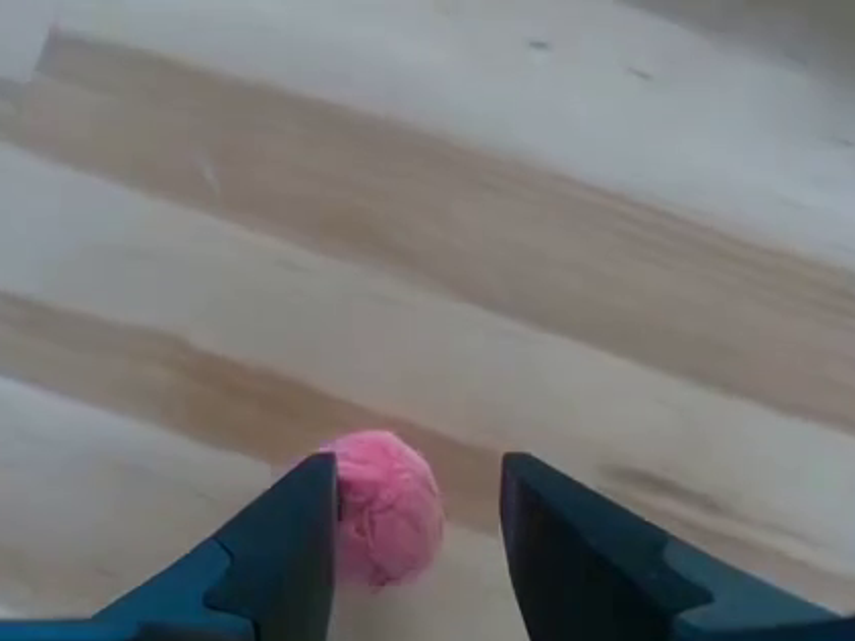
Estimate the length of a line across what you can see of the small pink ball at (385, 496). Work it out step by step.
Real size ≈ 2.9 cm
Endpoints: (378, 432), (395, 583)
Apparent size = √((395 - 378)² + (583 - 432)²) = 152 px
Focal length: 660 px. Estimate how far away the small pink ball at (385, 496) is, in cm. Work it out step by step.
Distance = focal length × real size / apparent size = 660 × 2.9 / 152 = 12.6 cm
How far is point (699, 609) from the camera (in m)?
0.059
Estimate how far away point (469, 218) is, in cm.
13.7
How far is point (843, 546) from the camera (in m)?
0.141
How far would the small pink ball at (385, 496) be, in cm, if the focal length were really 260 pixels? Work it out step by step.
Distance = focal length × real size / apparent size = 260 × 2.9 / 152 = 5.0 cm
